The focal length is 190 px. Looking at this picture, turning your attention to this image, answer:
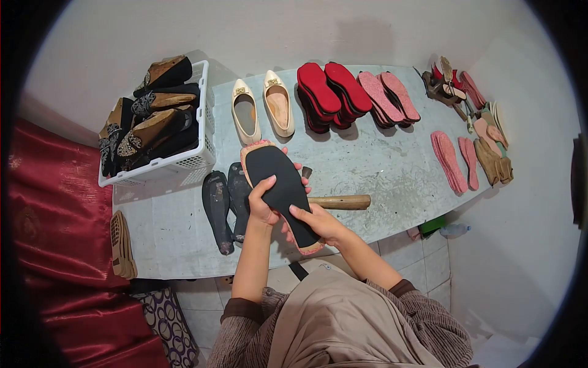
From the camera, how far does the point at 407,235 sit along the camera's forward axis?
3.871 ft

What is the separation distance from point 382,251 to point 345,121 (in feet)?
3.448

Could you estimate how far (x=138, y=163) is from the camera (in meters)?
0.394

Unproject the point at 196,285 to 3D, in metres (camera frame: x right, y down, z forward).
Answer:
(-0.730, 0.743, 1.053)

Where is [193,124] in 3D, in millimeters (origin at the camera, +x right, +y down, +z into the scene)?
(-282, -153, 434)

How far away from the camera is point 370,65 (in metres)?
0.673

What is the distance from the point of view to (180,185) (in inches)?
21.06

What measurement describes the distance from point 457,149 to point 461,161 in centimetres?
5.7

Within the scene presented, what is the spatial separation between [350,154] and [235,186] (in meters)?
0.358

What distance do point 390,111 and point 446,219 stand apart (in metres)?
1.184

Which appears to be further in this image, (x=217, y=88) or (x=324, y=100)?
(x=217, y=88)

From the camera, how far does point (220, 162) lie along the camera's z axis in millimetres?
553

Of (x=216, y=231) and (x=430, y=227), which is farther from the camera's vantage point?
(x=430, y=227)

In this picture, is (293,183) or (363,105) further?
(363,105)

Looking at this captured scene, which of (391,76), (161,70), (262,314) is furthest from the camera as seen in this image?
(391,76)

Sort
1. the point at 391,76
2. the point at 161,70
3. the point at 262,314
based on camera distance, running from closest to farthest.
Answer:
1. the point at 262,314
2. the point at 161,70
3. the point at 391,76

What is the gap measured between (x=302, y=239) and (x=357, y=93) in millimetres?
413

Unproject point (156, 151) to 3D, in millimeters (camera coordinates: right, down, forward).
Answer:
(-399, -84, 415)

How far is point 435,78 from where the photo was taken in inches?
24.98

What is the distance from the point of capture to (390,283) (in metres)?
0.316

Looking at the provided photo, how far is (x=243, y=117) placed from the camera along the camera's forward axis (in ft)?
1.805

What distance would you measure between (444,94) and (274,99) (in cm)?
78.6

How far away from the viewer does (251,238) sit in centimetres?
34.0
